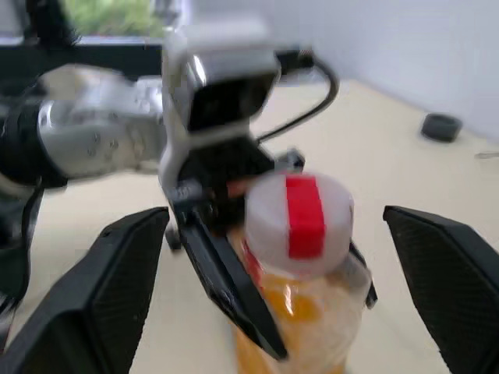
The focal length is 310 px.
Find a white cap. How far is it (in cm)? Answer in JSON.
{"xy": [299, 213], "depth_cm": 10.5}
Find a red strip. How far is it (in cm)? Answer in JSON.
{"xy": [307, 226], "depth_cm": 10.2}
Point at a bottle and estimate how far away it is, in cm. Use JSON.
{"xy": [313, 284], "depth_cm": 11.4}
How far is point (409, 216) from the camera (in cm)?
9.1
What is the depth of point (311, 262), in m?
0.108
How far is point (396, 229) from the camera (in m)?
0.096
